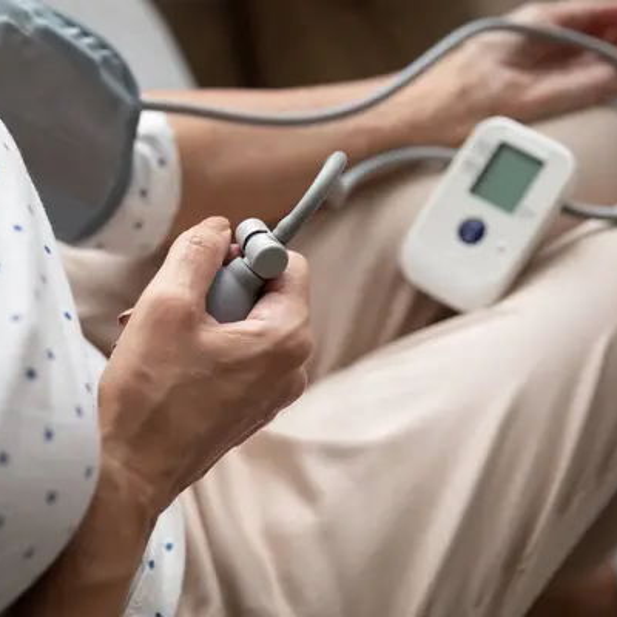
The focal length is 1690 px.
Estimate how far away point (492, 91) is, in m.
1.061
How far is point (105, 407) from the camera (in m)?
0.774
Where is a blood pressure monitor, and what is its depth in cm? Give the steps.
Position in the image: (488, 215)
Opposite edges: (431, 295), (542, 134)
Apparent span = √((542 − 431)² + (295 − 134)²) = 196 px
Real span ≈ 11.5 cm
Distance = focal length × real span / apparent span = 1690 × 11.5 / 196 = 99.2 cm
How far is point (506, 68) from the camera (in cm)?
107.5
